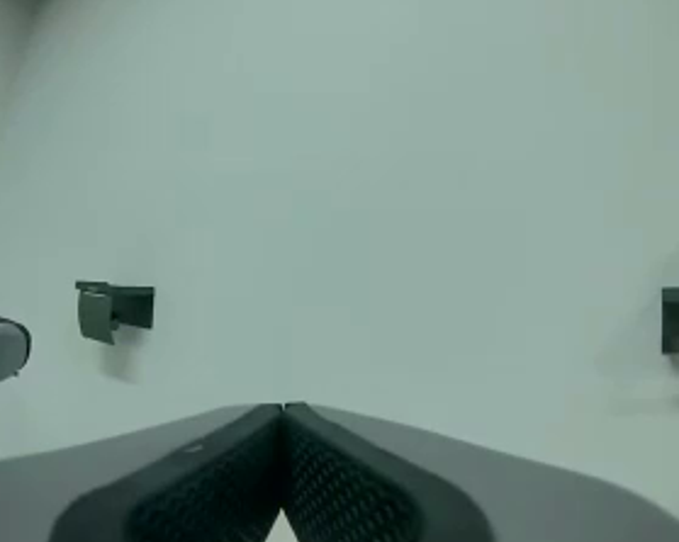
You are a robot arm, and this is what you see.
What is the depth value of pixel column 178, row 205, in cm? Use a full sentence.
In camera coordinates, pixel column 178, row 205 has a depth of 80.0cm.
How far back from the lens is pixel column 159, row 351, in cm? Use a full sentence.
The range from the camera to pixel column 159, row 351 is 79.2cm.
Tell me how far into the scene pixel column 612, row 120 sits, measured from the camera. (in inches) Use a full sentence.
The distance between the lens and pixel column 612, row 120 is 20.9in.
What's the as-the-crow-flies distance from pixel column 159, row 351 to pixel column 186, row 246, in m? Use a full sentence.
Taking depth into account, pixel column 159, row 351 and pixel column 186, row 246 are 0.256m apart.
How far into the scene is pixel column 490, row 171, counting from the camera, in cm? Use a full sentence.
The z-distance from the camera to pixel column 490, row 171 is 59.4cm.
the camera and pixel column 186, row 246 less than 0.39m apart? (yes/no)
no
